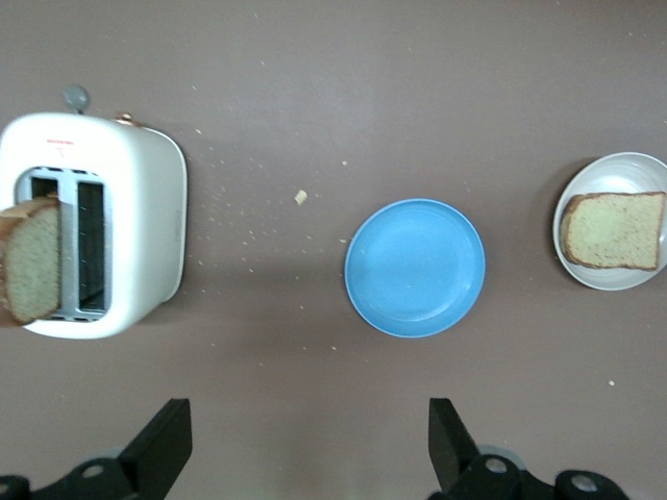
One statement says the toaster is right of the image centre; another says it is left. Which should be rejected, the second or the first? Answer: the first
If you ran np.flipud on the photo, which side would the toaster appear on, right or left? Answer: left
